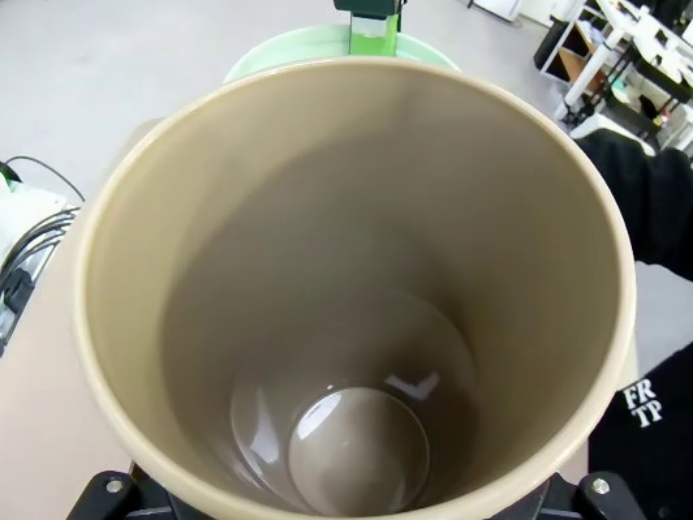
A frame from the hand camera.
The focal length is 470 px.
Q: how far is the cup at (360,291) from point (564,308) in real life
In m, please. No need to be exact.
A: The distance is about 0.07 m.
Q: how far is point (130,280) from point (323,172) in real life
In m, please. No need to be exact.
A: The distance is about 0.06 m.
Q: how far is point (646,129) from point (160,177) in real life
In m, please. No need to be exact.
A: The distance is about 2.55 m.
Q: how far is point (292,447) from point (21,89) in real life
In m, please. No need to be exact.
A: The distance is about 2.17 m.
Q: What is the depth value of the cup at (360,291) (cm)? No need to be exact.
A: 15 cm, roughly.
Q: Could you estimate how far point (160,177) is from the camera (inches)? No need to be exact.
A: Roughly 4 in.
